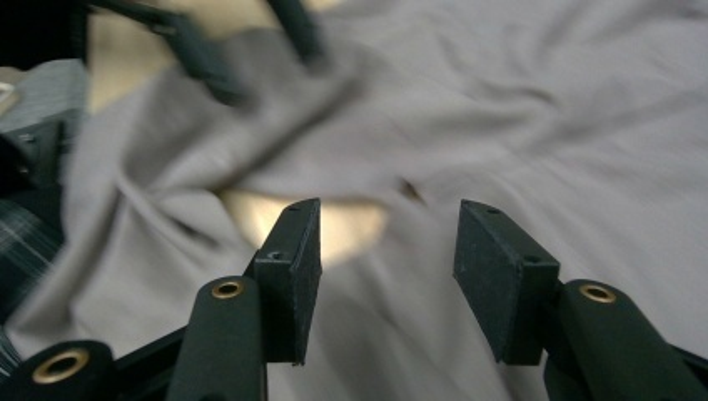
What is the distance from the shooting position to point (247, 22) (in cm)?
27.3

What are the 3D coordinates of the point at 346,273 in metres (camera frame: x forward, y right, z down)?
(0.160, -0.003, 0.032)

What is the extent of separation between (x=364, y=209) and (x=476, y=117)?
0.086 metres

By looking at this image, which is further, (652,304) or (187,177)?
(187,177)

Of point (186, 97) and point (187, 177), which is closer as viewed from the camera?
point (187, 177)

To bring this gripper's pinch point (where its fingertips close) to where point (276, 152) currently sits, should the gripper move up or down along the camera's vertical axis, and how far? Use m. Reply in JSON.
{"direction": "up", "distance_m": 0.033}

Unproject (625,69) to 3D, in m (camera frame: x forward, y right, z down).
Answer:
(0.218, 0.165, -0.079)

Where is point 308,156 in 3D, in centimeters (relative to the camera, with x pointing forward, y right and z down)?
(19.8, -2.5, -2.4)

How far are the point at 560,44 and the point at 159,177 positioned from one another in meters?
0.259

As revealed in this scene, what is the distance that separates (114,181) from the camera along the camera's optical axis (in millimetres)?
180

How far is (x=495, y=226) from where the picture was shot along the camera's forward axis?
0.086 meters

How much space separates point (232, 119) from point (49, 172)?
123.2 cm

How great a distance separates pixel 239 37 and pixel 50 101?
150.7cm

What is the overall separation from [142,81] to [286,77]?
3.96 inches

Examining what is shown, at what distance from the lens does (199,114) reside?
208 millimetres

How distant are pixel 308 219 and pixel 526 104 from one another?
0.174 meters

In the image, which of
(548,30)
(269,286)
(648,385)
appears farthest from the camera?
(548,30)

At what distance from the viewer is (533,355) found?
7.5 centimetres

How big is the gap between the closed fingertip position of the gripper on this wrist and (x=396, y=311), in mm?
54

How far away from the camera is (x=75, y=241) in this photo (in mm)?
167

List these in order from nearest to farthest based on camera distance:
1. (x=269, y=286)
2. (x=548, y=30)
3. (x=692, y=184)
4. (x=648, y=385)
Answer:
(x=648, y=385), (x=269, y=286), (x=692, y=184), (x=548, y=30)

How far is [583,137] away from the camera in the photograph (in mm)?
192

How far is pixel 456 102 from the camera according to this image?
212mm

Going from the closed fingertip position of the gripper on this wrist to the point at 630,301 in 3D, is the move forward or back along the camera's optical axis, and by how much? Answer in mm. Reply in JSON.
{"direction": "back", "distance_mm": 48}

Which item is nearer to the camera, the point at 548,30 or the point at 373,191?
the point at 373,191

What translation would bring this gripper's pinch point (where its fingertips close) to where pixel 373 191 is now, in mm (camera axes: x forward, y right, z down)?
(70, 1, -11)

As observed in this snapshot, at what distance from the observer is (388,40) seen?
24.9 cm
